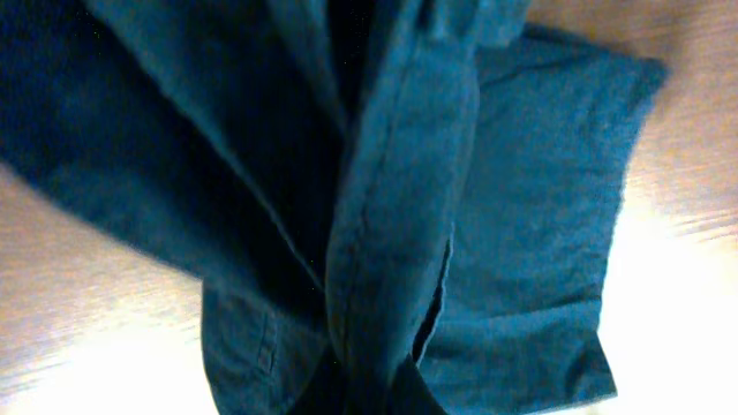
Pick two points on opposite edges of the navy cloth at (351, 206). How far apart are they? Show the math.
Physical span: about 40.9 cm
Edges: (61, 206), (618, 206)
Apparent span = 618 - 61 = 557 px
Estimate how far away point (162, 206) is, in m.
0.239
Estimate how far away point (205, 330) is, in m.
0.276
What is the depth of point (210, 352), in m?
0.277
